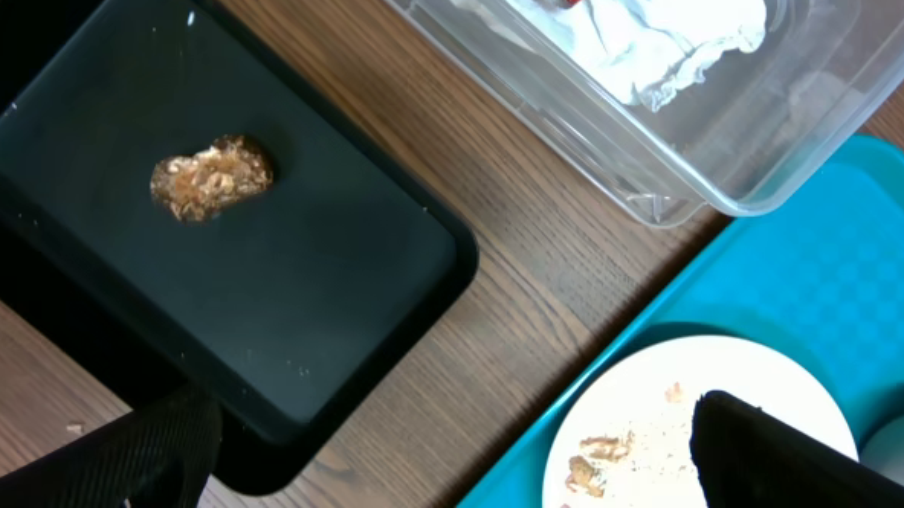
Input: What is the separation between the fingertips and the black bin at [150, 249]? Report lengths in millimeters.
Output: 270
